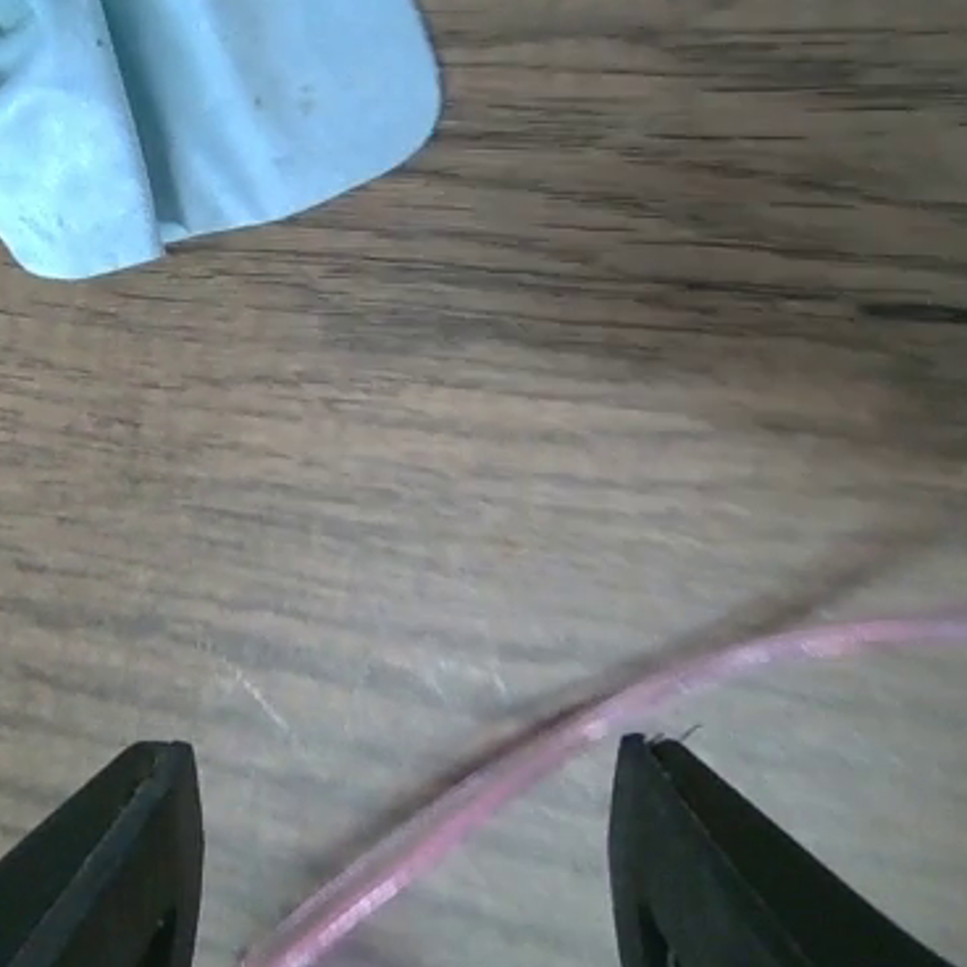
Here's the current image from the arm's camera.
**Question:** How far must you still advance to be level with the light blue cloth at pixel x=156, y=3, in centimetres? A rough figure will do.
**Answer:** Roughly 8cm ahead of the tips.

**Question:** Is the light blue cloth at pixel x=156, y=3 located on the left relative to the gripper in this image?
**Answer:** yes

